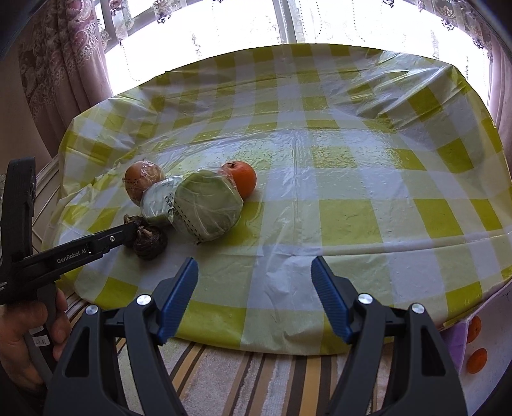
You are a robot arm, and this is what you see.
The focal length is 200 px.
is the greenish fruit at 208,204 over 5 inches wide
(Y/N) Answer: N
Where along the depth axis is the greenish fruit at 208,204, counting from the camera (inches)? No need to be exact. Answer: 7 inches
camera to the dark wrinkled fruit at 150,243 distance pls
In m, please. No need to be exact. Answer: 0.17 meters
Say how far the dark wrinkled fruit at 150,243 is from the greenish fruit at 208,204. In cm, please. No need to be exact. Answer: 7 centimeters
